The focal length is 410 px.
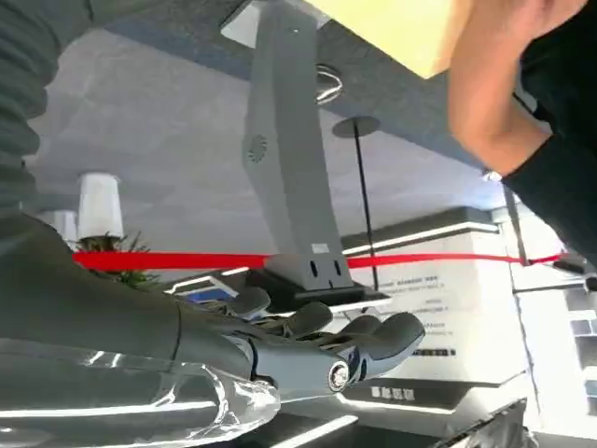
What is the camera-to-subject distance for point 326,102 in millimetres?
2143

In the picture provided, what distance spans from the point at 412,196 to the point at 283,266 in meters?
3.51

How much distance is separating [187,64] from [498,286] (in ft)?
16.57

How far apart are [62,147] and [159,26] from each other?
1222 mm

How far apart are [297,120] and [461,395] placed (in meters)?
4.84

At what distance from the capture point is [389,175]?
141.91 inches

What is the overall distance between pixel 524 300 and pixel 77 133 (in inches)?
218.54

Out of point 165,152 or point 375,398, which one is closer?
point 165,152

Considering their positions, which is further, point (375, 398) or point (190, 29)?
point (375, 398)

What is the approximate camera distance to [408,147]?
2.97 m

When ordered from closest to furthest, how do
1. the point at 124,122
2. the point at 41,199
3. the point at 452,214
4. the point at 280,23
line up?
the point at 280,23 < the point at 124,122 < the point at 41,199 < the point at 452,214

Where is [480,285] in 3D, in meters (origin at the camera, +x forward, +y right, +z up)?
(5.064, 2.317, -0.776)

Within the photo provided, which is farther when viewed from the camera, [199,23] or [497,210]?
[497,210]

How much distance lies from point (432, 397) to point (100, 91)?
5.12m

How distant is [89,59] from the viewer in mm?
1594

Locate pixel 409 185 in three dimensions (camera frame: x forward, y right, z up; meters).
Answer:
(3.959, 1.090, 0.381)

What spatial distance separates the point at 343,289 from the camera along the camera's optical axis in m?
1.22

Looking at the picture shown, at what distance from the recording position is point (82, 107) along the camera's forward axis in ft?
6.33

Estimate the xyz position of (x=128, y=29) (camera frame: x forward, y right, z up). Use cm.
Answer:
(145.2, -61.0, 69.9)

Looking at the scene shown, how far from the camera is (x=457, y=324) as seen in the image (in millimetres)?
5163

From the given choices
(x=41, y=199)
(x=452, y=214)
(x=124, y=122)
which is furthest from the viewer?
(x=452, y=214)

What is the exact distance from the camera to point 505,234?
556.5 centimetres

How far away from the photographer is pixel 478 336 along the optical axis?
497.8 cm
